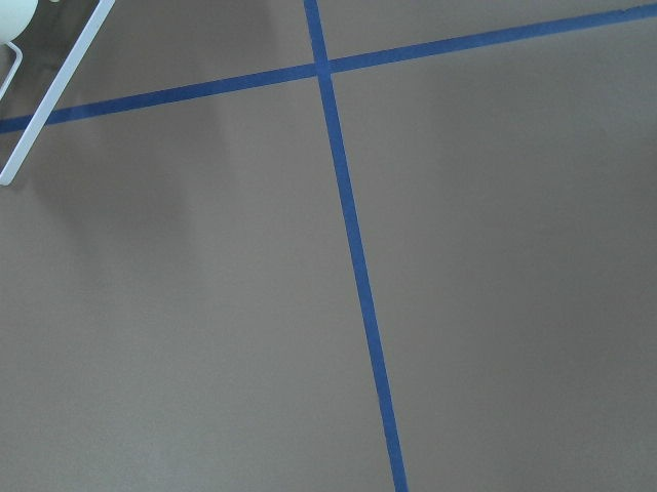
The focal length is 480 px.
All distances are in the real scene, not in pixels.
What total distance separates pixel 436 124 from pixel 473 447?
0.251 meters

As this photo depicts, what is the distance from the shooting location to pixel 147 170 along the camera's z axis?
1.168 feet

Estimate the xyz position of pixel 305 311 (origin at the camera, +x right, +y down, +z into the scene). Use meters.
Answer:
(-0.018, 0.048, 0.364)

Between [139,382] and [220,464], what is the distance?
0.289 ft

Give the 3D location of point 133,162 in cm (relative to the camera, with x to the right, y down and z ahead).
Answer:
(-14.5, -6.4, 35.5)

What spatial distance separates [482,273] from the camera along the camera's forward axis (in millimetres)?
367

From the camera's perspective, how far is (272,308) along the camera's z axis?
363 millimetres

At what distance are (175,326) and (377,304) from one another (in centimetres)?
15.4

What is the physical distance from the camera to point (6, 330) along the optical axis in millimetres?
357

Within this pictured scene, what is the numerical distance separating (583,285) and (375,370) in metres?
0.174

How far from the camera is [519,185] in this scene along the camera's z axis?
0.365 metres

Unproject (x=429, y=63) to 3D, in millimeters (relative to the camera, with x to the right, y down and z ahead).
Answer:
(76, -140, 360)

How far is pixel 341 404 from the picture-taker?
367mm

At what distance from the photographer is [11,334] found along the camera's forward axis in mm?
357

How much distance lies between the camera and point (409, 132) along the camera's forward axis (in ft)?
1.185

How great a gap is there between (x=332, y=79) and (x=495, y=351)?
0.242 meters

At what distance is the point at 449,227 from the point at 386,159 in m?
0.070

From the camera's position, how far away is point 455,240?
1.199 ft
